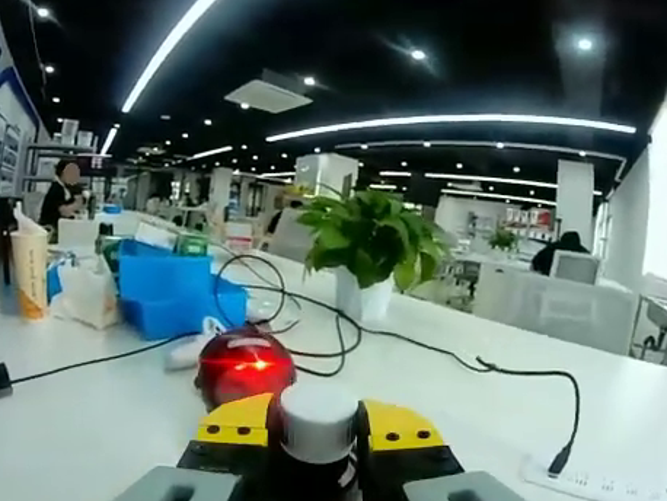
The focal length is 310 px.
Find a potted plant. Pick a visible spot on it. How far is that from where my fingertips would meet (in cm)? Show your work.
Where the fingertips would meet: pixel (353, 377), depth: about 12.8 cm
Potted plant: pixel (377, 245), depth: about 64.2 cm
Forward = object depth - fingertip depth = 64.2 - 12.8 = 51.4 cm
Right of the fingertips: about 9.4 cm
Down from the fingertips: about -7.0 cm
Distance = sqrt(forward^2 + right^2 + down^2) = sqrt(51.4^2 + 9.4^2 + (-7.0)^2) = 52.7 cm
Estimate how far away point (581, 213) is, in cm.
362.9
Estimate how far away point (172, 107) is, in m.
4.553
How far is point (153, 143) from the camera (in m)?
5.415
